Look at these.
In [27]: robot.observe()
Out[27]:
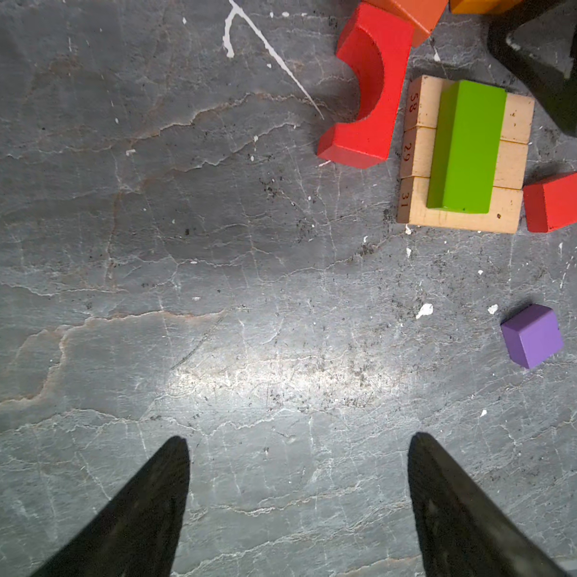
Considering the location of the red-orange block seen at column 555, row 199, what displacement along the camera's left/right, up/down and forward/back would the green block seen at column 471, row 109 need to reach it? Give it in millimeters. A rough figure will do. Right 72 millimeters / down 36 millimeters / forward 36 millimeters.
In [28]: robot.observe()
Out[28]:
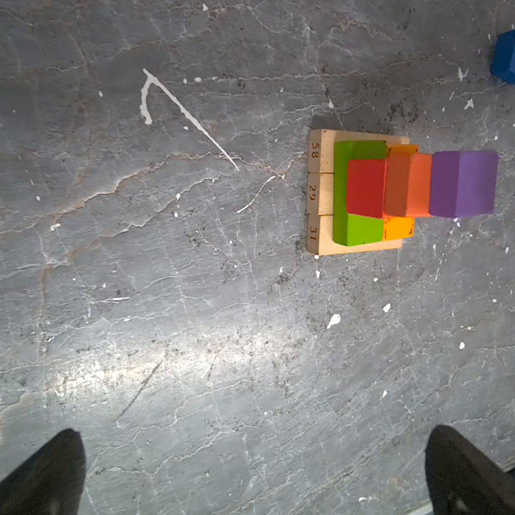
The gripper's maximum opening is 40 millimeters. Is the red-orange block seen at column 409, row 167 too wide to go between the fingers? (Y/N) N.
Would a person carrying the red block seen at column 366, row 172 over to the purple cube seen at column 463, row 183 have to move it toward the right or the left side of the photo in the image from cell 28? Right.
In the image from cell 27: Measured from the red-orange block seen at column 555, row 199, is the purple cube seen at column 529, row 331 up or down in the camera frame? Down.
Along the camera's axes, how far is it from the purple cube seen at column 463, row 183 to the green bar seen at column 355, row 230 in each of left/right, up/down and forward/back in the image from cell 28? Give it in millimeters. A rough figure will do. Left 36 millimeters / down 18 millimeters / forward 55 millimeters.
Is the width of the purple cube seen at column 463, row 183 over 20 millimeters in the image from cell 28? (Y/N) Y.
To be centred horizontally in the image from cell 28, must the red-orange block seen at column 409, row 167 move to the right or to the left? Left.
